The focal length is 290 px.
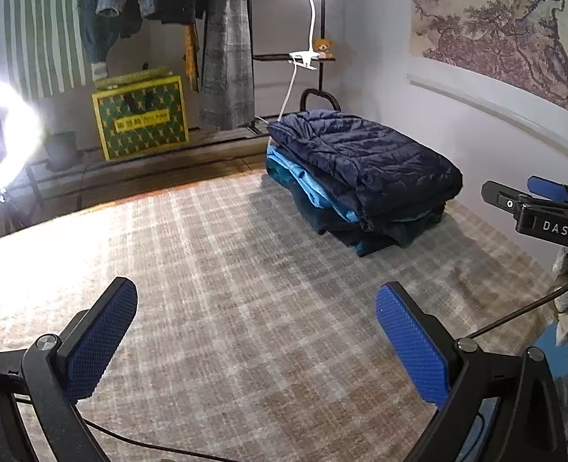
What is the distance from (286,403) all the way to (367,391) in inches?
3.62

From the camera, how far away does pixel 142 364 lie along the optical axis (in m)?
0.295

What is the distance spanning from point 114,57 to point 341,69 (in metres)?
1.340

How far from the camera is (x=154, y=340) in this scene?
325 mm

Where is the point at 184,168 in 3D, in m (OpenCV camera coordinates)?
(-0.487, -0.302, 1.343)

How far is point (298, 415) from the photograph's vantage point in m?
0.265

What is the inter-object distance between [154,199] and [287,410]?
499 millimetres

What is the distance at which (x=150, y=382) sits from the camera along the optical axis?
0.276 metres

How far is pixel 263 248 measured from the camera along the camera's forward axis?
1.570 feet

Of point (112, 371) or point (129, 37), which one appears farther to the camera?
point (129, 37)

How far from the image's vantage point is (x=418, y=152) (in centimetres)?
51.8

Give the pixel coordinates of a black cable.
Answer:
(206, 456)

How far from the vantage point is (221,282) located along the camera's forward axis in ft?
1.359

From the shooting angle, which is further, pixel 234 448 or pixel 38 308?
pixel 38 308

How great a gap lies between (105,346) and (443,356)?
109 millimetres

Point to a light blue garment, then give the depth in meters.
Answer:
(308, 185), 0.504 meters

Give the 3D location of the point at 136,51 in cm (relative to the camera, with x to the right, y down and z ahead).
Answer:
(-58.5, -71.9, 89.3)

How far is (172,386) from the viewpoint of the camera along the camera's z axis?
0.279 meters
